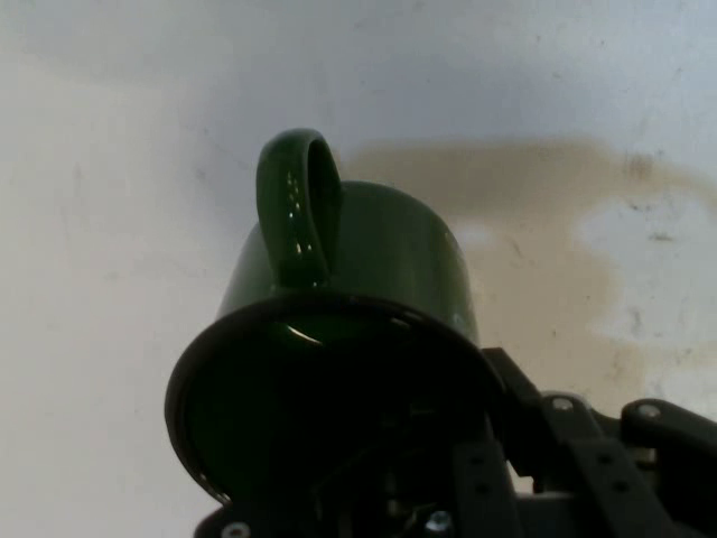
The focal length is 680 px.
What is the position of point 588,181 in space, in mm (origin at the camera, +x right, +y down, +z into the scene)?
(82, -31, 243)

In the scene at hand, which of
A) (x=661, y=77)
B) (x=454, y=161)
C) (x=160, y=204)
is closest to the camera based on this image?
(x=661, y=77)

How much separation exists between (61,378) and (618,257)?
258 millimetres

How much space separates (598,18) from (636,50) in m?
0.017

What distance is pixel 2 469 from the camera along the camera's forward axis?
1.165 ft

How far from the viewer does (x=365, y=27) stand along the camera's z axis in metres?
0.251

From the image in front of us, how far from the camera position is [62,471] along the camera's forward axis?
34.3 cm

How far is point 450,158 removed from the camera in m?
0.253

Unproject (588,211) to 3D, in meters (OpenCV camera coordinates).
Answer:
(0.082, -0.021, 0.245)

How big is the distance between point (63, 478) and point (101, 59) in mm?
206

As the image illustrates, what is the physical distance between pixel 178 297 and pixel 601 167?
0.596 feet

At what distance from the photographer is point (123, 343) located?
314 mm

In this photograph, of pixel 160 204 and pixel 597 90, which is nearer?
pixel 597 90

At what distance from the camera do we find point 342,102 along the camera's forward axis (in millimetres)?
260

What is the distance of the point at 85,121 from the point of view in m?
0.292

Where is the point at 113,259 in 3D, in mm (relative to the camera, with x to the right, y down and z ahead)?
(-109, -4, 304)

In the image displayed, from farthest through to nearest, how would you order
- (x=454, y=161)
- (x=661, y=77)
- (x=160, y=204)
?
1. (x=160, y=204)
2. (x=454, y=161)
3. (x=661, y=77)

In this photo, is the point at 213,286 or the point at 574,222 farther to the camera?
the point at 213,286

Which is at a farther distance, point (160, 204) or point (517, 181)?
point (160, 204)

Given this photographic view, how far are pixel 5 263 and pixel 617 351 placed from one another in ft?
0.896

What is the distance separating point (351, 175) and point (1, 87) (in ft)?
0.534

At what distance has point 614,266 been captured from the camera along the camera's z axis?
0.246 m

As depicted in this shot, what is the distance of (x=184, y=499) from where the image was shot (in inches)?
12.84
